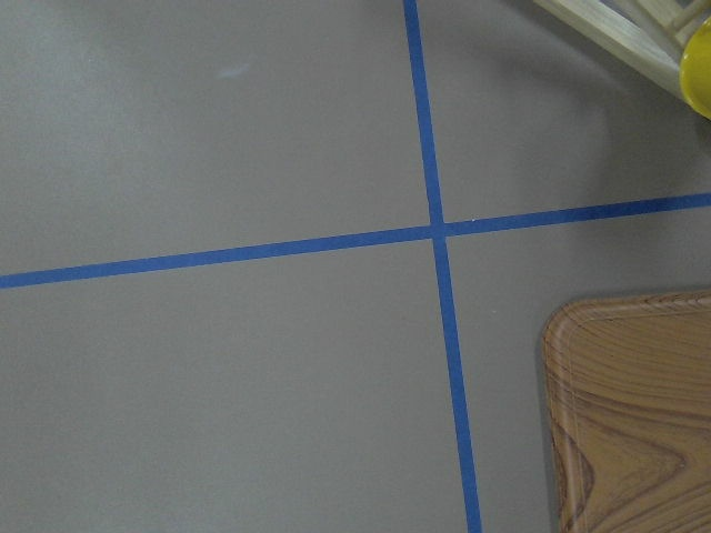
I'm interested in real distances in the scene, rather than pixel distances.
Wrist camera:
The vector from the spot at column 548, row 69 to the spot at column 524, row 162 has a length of 7.4 cm.
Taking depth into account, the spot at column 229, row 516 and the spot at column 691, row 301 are 36.6 cm apart.
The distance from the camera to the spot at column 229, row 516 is 38.0 cm.
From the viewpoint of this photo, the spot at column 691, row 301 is 36.1 cm away.
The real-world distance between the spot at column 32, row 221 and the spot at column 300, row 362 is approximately 23.5 cm.
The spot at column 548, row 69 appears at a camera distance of 38.9 cm.
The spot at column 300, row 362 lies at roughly 38.4 cm from the camera.
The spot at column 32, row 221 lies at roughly 39.9 cm from the camera.
